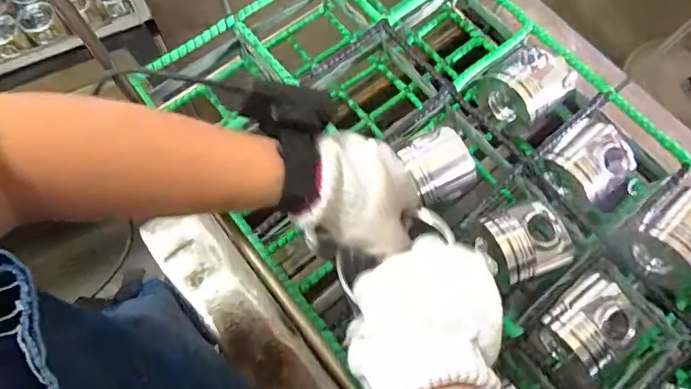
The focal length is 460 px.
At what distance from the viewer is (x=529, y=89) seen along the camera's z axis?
23.99 inches

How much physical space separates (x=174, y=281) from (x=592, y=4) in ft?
6.141

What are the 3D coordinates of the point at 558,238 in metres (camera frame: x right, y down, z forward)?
(0.243, 0.051, 0.528)

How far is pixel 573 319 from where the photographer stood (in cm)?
51.6

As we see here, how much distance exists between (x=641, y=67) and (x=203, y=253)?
1.618 m

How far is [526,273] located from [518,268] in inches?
0.44

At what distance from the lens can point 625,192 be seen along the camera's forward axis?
24.89 inches

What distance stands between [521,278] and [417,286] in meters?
0.285

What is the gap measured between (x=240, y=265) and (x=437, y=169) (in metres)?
0.276

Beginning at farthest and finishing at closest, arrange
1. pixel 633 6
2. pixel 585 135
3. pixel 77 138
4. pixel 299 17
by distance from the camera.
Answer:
pixel 633 6, pixel 299 17, pixel 585 135, pixel 77 138

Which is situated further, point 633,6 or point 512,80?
point 633,6

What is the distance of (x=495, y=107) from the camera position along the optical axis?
634 mm

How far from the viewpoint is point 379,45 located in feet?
2.162

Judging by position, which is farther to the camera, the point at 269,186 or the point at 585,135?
the point at 585,135

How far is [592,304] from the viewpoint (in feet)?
1.672

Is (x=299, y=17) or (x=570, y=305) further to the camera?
(x=299, y=17)

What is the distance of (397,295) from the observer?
0.996 feet

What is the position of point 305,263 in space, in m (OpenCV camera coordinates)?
(-0.053, 0.092, 0.623)

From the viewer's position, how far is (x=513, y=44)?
0.601 meters

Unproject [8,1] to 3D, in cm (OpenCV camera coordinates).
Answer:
(-92.7, -53.1, 126.2)

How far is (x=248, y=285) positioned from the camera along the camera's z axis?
57.7cm

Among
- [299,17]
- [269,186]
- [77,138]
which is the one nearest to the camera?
[77,138]

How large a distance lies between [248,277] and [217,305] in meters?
0.048
